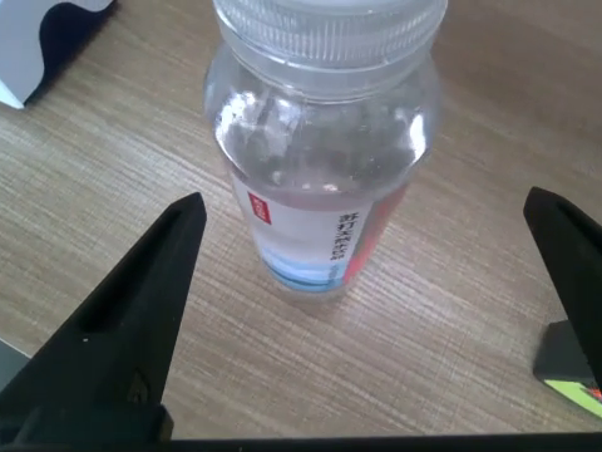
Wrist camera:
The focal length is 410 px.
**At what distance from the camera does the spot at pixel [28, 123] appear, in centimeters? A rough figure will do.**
28 cm.

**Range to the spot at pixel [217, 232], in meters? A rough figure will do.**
0.25 m.

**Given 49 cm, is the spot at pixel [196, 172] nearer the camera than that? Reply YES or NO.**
YES.

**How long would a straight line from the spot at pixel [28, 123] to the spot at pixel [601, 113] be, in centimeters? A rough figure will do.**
39 cm.

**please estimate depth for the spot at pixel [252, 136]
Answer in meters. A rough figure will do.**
0.09 m.

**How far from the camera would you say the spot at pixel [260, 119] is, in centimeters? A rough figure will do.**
8 cm.

